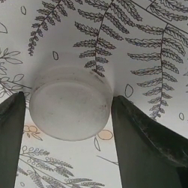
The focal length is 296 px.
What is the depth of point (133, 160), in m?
0.097
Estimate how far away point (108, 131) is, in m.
0.162
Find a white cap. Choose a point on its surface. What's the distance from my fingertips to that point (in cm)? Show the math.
Where the fingertips would meet: pixel (66, 99), depth ≈ 14.9 cm
White cap: pixel (70, 104), depth ≈ 13.6 cm
Ahead = object depth - fingertip depth = 13.6 - 14.9 = -1.3 cm
Right of the fingertips ≈ 0.2 cm
Down from the fingertips ≈ 0.1 cm
Total distance = √(ahead² + right² + down²) = √((-1.3)² + 0.2² + 0.1²) = 1.3 cm
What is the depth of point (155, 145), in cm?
8.2
